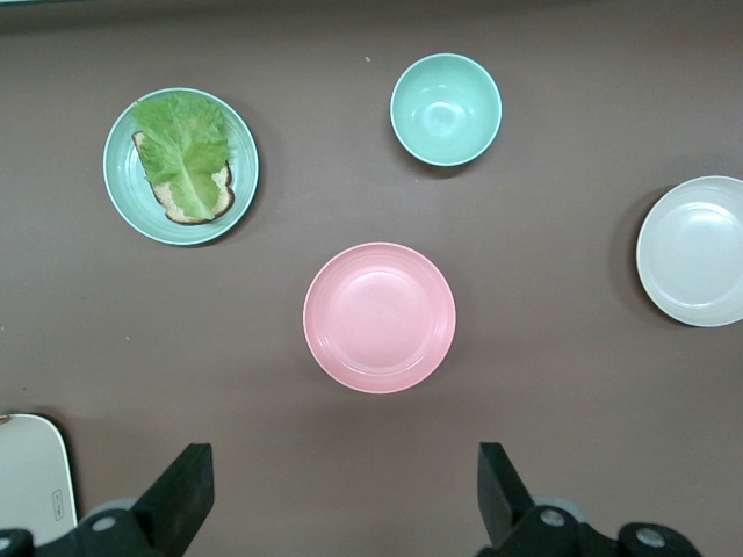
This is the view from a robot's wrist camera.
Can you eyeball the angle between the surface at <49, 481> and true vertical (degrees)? 85
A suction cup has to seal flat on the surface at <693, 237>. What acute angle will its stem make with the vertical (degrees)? 1
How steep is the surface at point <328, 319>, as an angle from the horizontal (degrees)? 17
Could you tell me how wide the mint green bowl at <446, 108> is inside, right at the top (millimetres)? 126
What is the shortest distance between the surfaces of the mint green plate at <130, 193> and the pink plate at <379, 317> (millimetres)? 124
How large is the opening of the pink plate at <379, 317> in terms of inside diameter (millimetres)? 180
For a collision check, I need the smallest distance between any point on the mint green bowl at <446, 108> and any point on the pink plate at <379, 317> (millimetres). 109
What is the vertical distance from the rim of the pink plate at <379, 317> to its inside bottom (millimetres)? 16
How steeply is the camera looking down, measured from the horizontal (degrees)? 88
